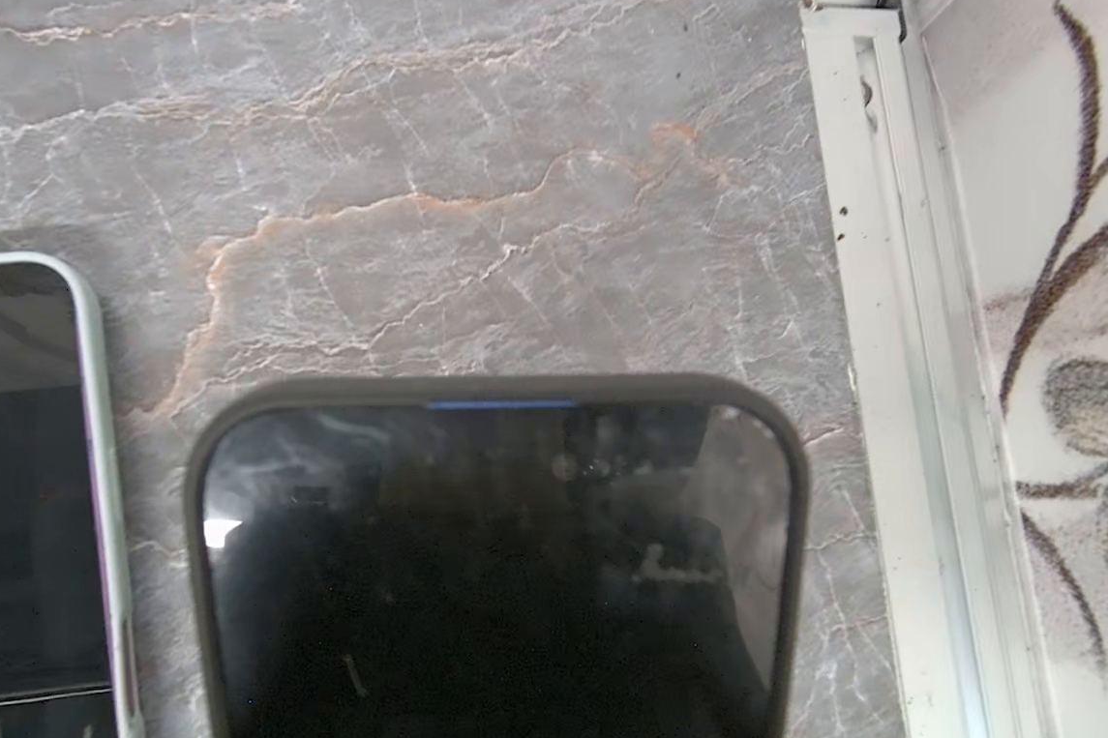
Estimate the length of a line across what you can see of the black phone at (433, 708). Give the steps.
Physical size ≈ 7.3 cm
Opposite edges: (212, 708), (782, 708)
Size in pixels = 782 - 212 = 570 px
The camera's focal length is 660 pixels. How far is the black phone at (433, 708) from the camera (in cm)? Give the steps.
Distance from the camera = focal length × physical size / size in pixels = 660 × 7.3 / 570 = 8.5 cm
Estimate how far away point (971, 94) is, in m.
0.265
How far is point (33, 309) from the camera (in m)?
0.159
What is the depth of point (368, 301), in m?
0.184
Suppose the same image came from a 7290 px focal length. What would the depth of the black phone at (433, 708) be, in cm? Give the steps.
Distance from the camera = focal length × physical size / size in pixels = 7290 × 7.3 / 570 = 93.4 cm
